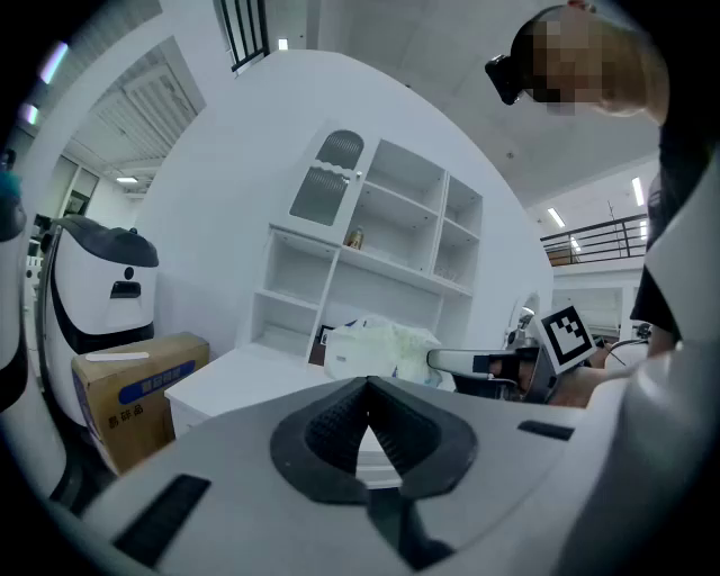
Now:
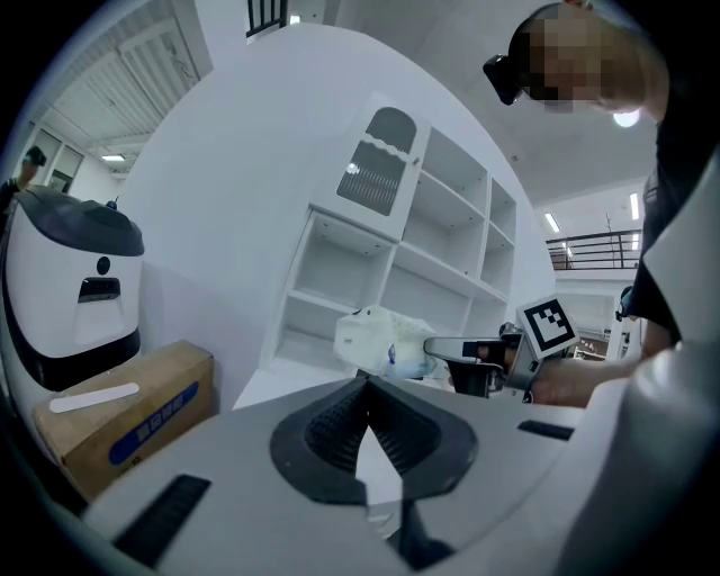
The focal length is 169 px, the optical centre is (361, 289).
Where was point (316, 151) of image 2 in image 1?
[288, 175]
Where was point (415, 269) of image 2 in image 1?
[374, 269]
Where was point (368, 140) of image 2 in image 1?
[317, 165]
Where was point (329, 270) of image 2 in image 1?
[299, 274]
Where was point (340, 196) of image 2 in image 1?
[292, 215]
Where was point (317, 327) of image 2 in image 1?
[291, 322]
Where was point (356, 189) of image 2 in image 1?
[305, 208]
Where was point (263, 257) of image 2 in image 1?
[248, 265]
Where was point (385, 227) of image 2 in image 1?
[329, 236]
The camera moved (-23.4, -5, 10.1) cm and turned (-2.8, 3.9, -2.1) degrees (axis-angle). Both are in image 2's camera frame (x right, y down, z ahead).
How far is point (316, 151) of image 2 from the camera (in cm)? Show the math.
Match in image 1: (288, 175)
Lens distortion: too large to triangulate
Depth by eye ≈ 66.5 cm
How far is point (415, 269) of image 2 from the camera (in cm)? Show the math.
Match in image 1: (374, 269)
Lens distortion: small
With the camera's turn undone = (374, 269) rotated by (2.8, -3.9, 2.1) degrees = (363, 261)
Disparity in x = 363 - 415 = -52 px
Pixels from centre = 363 - 361 = 2 px
Depth = (focal length * move right - pixels from centre * move ahead) / disparity = (169 * (-23.4) - 2 * 10.1) / (-52) = (-3954.6 - 20.2) / (-52) = -3974.8 / (-52) = 76.4 cm
